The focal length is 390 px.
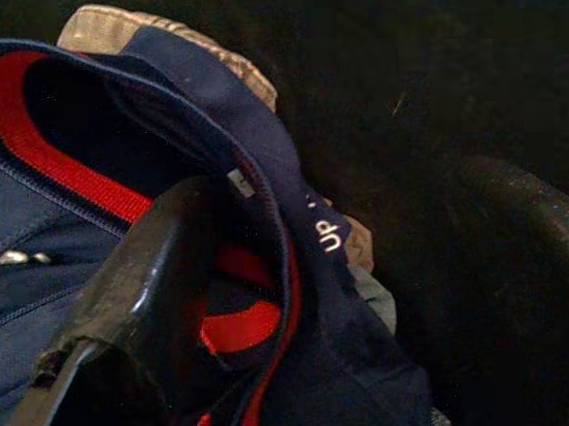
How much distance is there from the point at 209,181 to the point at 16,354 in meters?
0.066

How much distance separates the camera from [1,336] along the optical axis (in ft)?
0.323

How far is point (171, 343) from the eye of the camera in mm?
62

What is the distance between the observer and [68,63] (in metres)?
0.084

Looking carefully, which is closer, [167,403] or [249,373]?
[167,403]

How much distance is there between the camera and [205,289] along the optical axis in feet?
0.253

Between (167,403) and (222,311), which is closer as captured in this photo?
(167,403)

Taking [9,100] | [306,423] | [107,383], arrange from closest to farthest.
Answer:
[107,383] → [9,100] → [306,423]

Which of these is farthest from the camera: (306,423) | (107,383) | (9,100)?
(306,423)

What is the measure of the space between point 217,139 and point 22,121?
4.2 cm

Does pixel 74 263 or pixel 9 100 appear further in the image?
pixel 74 263

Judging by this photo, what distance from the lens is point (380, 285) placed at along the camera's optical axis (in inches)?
5.70

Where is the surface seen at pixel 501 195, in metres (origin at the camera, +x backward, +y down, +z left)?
(-0.085, -0.004, -0.046)

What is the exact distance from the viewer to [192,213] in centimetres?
7.8

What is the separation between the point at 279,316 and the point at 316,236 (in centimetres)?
2.5

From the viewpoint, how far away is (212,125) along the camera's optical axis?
87mm

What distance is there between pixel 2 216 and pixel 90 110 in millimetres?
38

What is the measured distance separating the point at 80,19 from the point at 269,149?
0.231 feet

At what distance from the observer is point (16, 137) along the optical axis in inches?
3.29

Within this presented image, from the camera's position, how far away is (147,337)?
2.29 inches

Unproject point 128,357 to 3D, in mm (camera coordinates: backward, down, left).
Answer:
(-55, 20, 22)

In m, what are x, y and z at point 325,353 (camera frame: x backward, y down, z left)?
(-0.107, 0.038, -0.011)

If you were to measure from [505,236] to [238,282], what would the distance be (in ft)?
0.211
